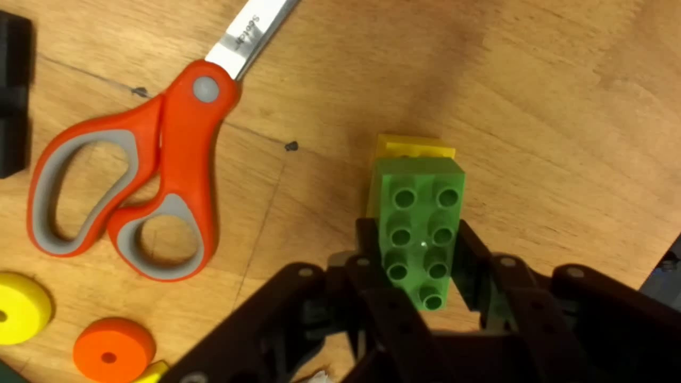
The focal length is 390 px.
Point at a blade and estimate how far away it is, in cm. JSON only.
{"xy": [249, 32], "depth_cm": 15.9}
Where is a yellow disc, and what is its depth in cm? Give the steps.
Pixel: (24, 298)
Edges: (26, 277), (26, 340)
Size in the image = 340 - 277 = 63 px
Actual size ≈ 3.3 cm
Depth = focal length · actual size / size in the image = 390 · 3.3 / 63 = 20.4 cm
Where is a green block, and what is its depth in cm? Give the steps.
Pixel: (417, 184)
Edges: (378, 225), (455, 236)
Size in the image = √((455 - 378)² + (236 - 225)²) = 78 px
Actual size ≈ 3.1 cm
Depth = focal length · actual size / size in the image = 390 · 3.1 / 78 = 15.5 cm
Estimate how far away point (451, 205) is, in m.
0.146
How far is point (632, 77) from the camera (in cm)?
19.0
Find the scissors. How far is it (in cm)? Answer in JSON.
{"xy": [162, 132], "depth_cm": 16.7}
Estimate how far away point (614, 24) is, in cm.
18.0
